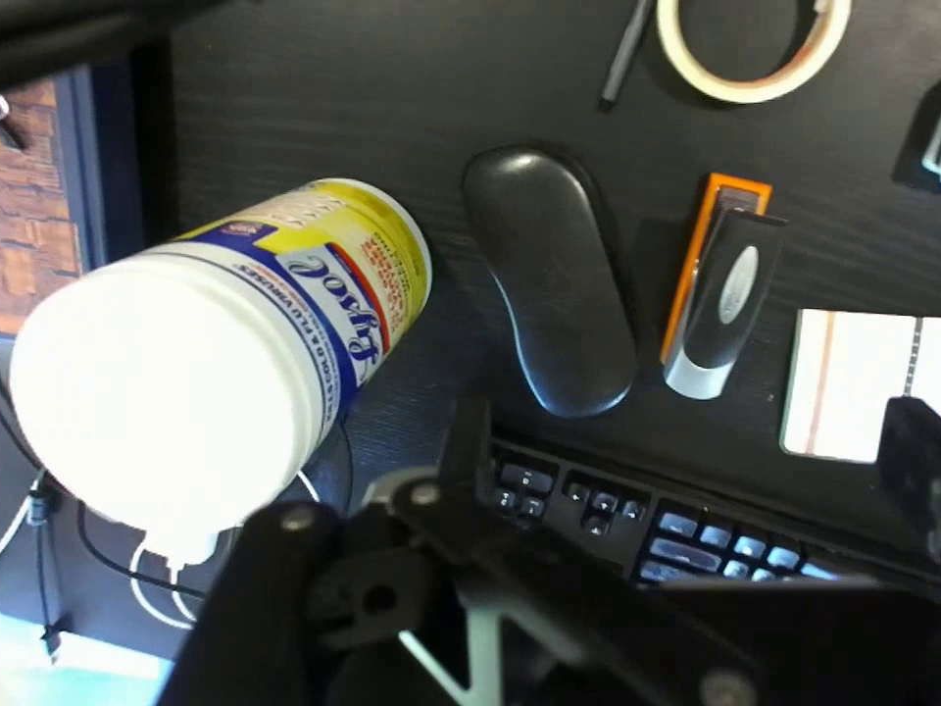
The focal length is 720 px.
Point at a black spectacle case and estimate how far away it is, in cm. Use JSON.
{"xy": [551, 279], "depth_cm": 40.1}
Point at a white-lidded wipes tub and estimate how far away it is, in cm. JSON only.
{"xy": [246, 324], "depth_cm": 25.1}
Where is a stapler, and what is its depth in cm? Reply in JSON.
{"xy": [725, 284], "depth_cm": 35.7}
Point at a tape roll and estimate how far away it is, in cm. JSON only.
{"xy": [751, 90], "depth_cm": 37.4}
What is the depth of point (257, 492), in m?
0.268
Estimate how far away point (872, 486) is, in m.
0.479
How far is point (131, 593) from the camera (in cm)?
54.5
